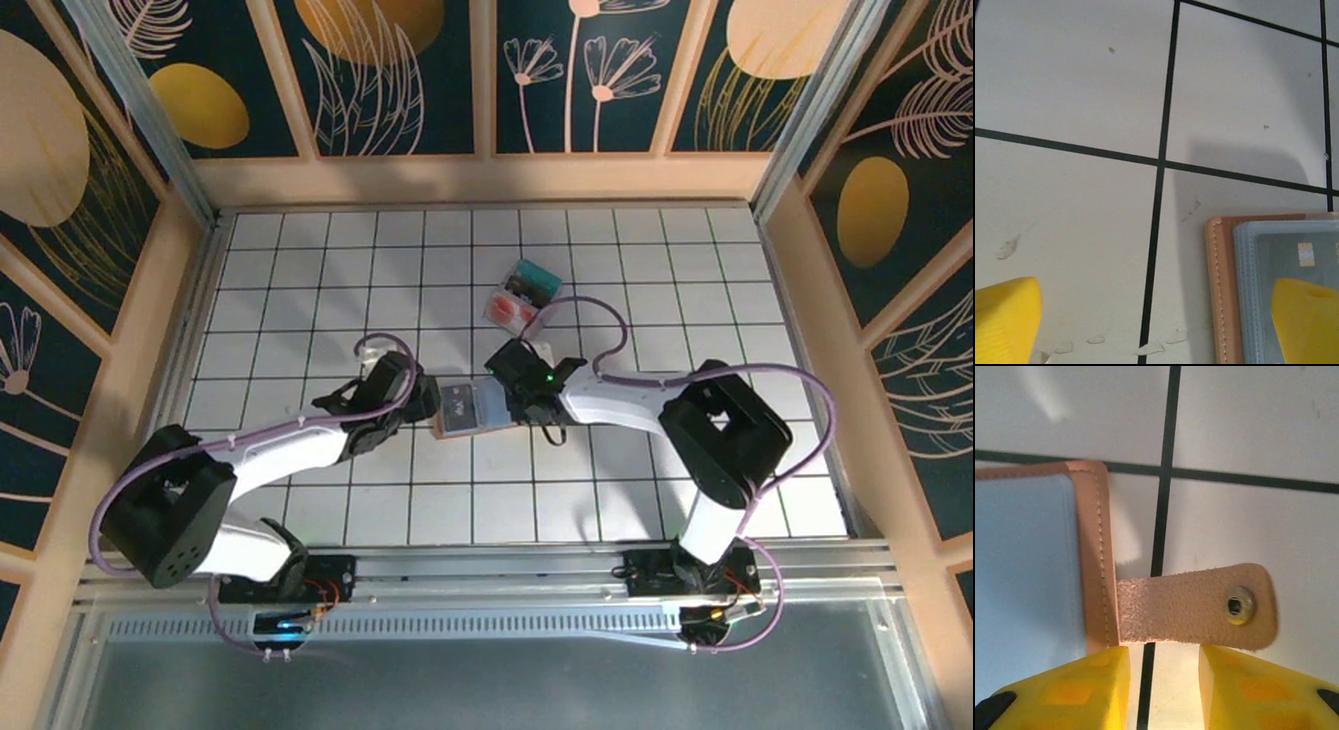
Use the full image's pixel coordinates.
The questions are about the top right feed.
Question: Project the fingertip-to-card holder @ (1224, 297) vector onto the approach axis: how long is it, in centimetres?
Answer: 3.3 centimetres.

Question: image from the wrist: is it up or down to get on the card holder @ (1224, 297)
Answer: Down.

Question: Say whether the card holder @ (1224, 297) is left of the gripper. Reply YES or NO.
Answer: NO.

